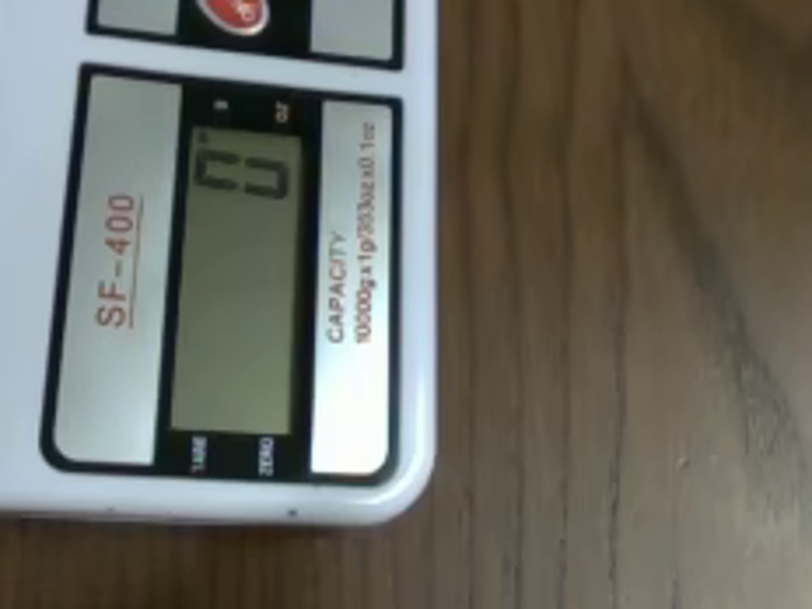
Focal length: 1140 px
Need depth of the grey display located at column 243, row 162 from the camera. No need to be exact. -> Looks like 194 millimetres.
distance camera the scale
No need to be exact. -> Its depth is about 180 millimetres.
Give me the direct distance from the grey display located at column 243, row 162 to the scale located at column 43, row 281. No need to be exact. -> Estimated: 39 millimetres.
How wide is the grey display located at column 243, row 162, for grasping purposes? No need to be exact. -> About 19 millimetres, judging by the image.
